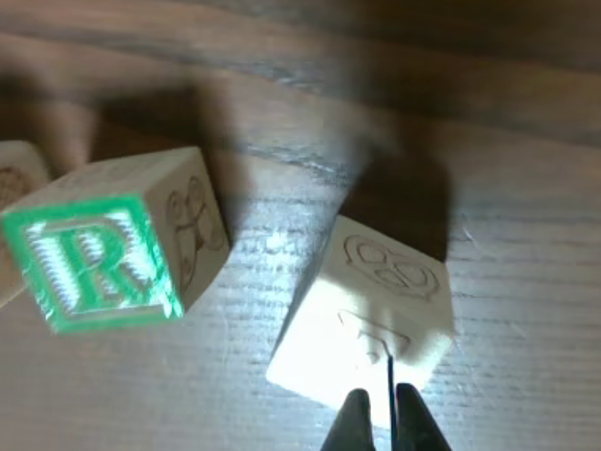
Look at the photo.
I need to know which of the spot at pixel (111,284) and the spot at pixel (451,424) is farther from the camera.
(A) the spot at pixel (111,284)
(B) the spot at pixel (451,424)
B
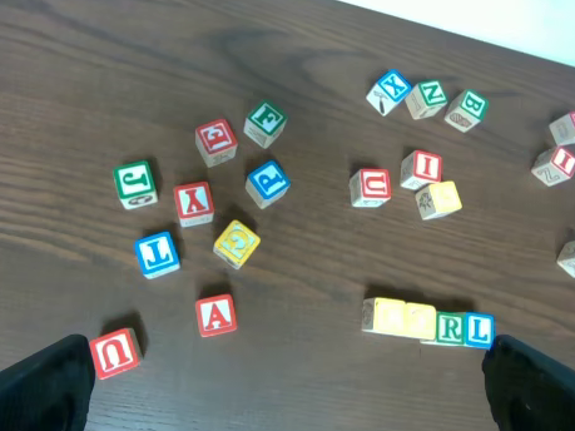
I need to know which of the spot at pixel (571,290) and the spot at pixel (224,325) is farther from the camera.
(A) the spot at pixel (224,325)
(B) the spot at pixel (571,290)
B
